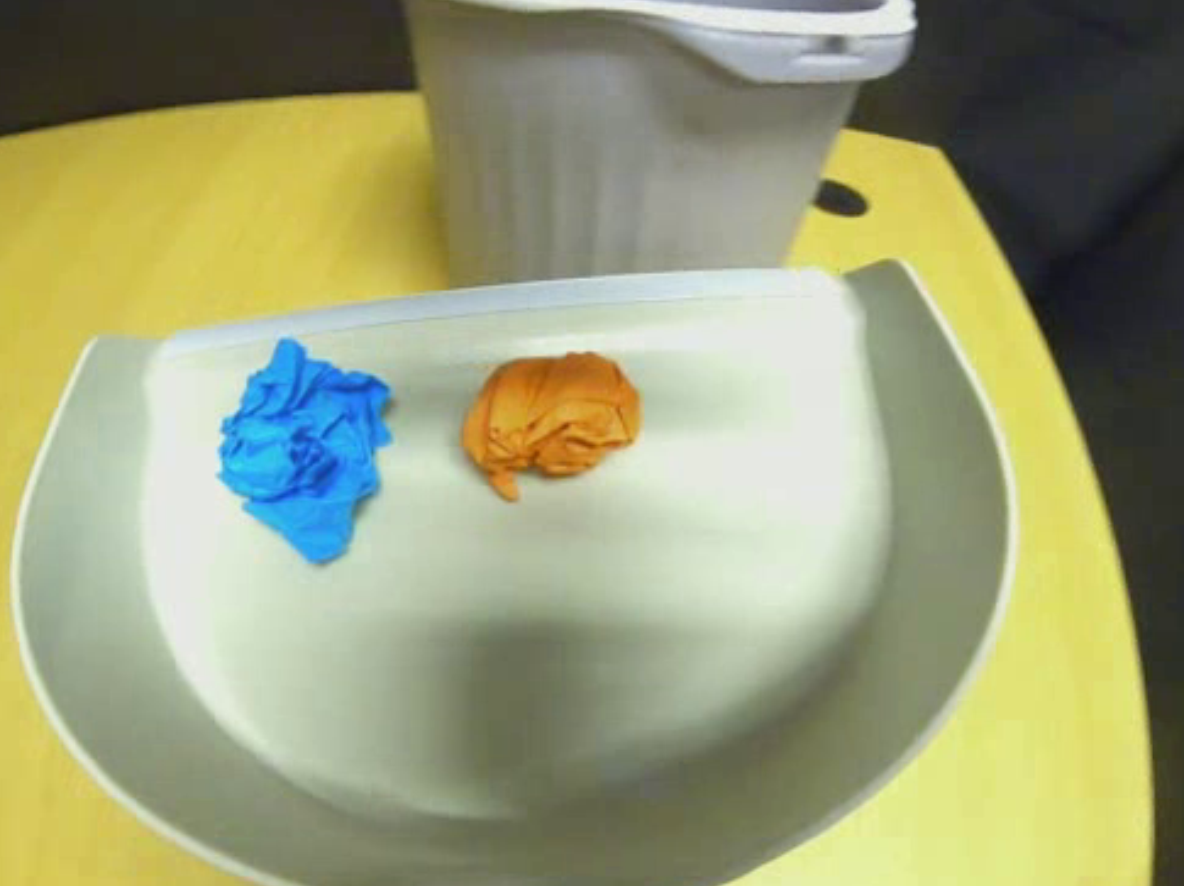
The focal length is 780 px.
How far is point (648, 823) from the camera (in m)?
0.127
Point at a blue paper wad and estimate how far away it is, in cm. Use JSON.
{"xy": [308, 443], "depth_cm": 16.4}
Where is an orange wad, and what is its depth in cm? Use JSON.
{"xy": [555, 416], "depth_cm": 15.4}
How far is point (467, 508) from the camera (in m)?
0.160
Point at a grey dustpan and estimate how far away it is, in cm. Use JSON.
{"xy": [516, 679], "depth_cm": 14.9}
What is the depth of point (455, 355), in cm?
16.6
